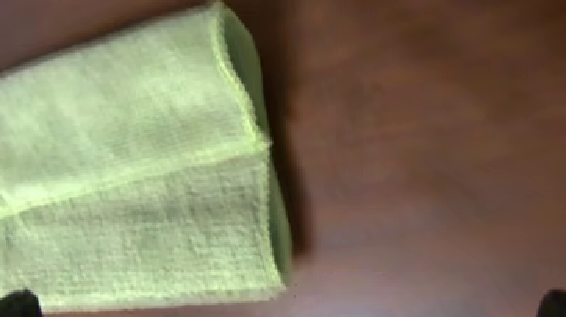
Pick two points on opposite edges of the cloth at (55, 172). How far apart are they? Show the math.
Physical span: about 10.9 cm
Edge pixels: (48, 59), (64, 309)
Apparent span = sqrt((64 - 48)^2 + (309 - 59)^2) = 251 px
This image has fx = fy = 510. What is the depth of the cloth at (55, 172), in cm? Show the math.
Depth = focal length * physical span / apparent span = 510 * 10.9 / 251 = 22.1 cm
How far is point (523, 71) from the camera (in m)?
0.154
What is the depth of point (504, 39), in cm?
15.6
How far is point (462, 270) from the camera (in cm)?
16.2
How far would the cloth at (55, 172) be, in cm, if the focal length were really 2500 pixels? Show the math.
Depth = focal length * physical span / apparent span = 2500 * 10.9 / 251 = 108.6 cm
